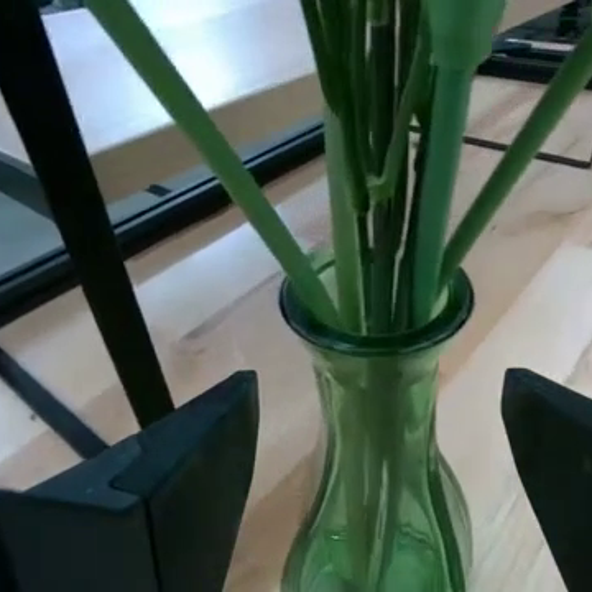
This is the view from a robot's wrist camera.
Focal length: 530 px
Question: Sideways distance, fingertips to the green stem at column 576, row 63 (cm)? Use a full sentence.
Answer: To line the gripper up with the green stem at column 576, row 63, it needs to move 2.2 cm right.

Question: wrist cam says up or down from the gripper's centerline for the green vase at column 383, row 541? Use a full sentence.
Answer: In image space, the end effector points at the green vase at column 383, row 541 after moving down.

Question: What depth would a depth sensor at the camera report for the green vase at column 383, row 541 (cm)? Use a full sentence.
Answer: From where the picture was taken, the green vase at column 383, row 541 is about 12.1 cm away.

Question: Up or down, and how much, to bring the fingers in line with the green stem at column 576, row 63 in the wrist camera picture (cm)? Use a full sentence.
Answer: From the hand camera's perspective, the green stem at column 576, row 63 is offset from the gripper centerline by 6.1 cm up.

